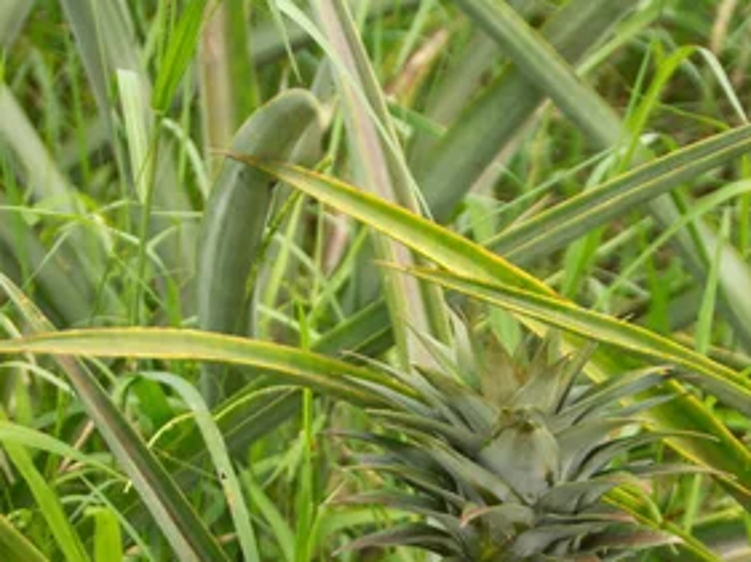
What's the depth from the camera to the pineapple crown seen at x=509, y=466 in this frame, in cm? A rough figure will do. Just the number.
116
